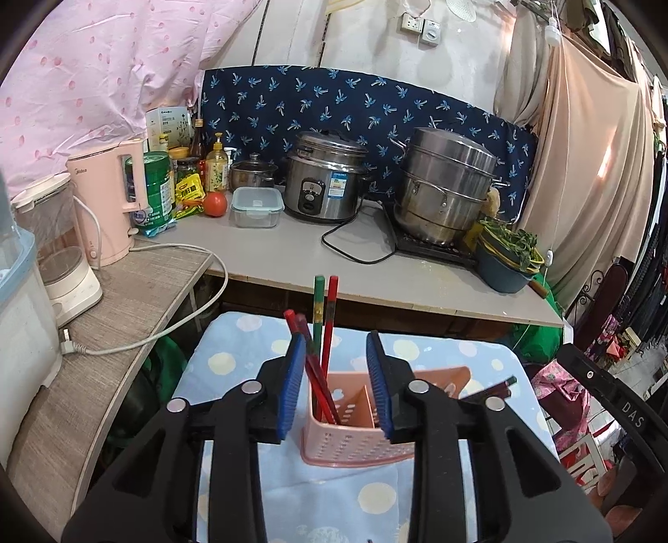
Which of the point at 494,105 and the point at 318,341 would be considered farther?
the point at 494,105

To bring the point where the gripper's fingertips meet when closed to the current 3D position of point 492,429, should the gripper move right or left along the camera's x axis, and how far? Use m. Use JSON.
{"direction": "right", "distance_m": 0.044}

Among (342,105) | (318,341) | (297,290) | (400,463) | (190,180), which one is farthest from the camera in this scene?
(342,105)

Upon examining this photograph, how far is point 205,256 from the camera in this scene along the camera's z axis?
484 mm

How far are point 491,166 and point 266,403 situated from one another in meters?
0.76

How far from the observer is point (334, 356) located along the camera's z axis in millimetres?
424

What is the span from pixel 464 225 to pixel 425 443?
742 mm

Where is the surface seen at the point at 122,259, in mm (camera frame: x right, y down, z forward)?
(-456, -25, 412)

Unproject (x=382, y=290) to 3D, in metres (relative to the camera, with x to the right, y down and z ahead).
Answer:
(0.103, 0.043, 0.552)

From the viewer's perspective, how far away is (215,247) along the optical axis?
0.57 meters

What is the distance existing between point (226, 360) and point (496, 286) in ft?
2.36

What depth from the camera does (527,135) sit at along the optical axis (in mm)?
762

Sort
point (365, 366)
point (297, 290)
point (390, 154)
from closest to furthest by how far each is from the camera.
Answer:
1. point (365, 366)
2. point (297, 290)
3. point (390, 154)

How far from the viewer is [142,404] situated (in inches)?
15.41

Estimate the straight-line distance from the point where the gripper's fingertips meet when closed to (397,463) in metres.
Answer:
0.28

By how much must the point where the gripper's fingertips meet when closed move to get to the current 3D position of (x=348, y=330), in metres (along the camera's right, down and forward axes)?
(0.027, 0.079, 0.351)

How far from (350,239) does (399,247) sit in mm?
143

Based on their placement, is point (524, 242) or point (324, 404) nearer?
point (324, 404)

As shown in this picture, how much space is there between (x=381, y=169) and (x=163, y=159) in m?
0.79

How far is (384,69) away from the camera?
796 millimetres

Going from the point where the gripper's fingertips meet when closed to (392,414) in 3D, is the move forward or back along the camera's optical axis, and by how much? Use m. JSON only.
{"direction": "back", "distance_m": 0.062}

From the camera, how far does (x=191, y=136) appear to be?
0.83 m

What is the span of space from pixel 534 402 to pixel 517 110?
111.3cm

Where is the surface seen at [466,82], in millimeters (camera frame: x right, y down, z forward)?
(578, -825, 789)

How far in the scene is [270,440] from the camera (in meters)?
0.07

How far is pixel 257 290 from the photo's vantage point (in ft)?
1.94
